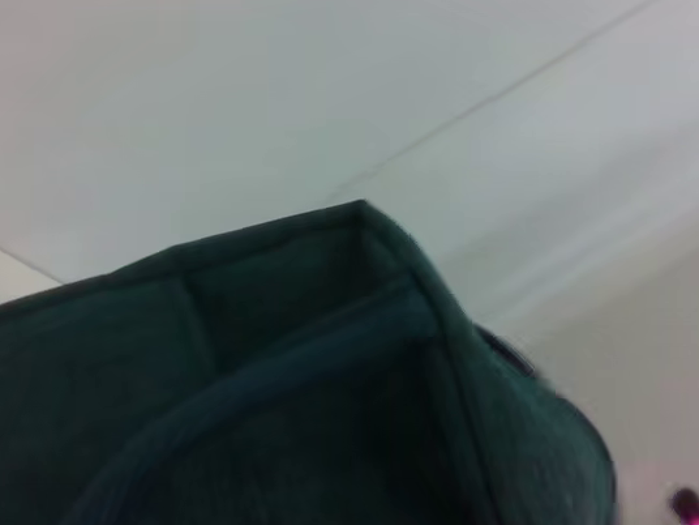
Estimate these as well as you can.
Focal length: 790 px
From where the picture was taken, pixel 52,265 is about 600 millimeters away.
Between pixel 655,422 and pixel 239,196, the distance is 1291 millimeters.
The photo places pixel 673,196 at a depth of 1244 millimeters.
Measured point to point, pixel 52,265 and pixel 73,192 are 89 millimeters apart.
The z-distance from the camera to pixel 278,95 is 554 millimeters.
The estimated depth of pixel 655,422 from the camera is 1652 millimeters.
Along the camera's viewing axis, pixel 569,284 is 1429 millimeters out.
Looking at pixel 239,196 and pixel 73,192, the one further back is pixel 239,196.
